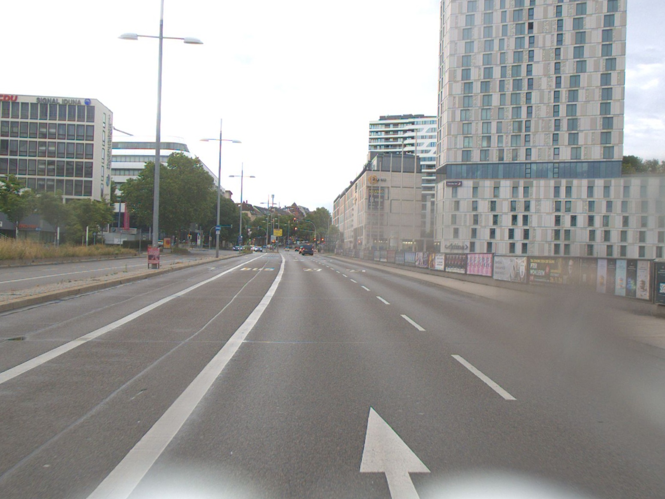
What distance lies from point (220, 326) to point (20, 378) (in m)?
5.45

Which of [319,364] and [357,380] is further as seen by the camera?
[319,364]

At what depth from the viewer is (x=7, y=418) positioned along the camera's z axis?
246 inches

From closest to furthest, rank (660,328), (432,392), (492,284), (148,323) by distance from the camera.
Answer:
1. (432,392)
2. (660,328)
3. (148,323)
4. (492,284)

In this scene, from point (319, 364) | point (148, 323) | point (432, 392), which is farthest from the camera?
point (148, 323)

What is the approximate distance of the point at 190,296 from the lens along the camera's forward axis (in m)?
20.4

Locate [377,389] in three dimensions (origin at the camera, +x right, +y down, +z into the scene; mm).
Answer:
(490, 1447, 7542)

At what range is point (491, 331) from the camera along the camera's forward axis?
12721mm

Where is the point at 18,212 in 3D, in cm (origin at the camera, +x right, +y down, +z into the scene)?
(-2484, -278, 5504)

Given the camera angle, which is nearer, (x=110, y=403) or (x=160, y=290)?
(x=110, y=403)

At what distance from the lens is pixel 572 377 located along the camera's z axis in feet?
27.0

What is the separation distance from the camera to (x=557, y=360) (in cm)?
956

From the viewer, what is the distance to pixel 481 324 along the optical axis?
46.0ft

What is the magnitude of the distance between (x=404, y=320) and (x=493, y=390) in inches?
289

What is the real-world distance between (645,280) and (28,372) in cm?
1318

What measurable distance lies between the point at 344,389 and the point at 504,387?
1.79 metres

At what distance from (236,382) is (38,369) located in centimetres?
277

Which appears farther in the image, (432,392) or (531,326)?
(531,326)

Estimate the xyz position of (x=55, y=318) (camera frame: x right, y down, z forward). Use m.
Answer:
(-5.76, 1.37, 14.50)

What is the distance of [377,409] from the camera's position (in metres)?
6.61

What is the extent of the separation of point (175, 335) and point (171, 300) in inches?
293

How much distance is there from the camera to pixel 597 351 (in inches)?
413

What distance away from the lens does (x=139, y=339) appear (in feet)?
37.4
